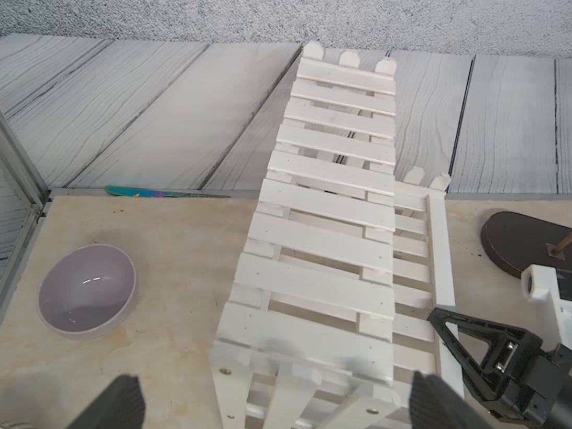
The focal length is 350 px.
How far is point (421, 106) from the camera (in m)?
0.536
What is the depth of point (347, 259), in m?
0.240
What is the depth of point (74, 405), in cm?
40.8
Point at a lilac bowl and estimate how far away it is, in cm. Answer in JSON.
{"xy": [87, 290], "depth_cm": 47.5}
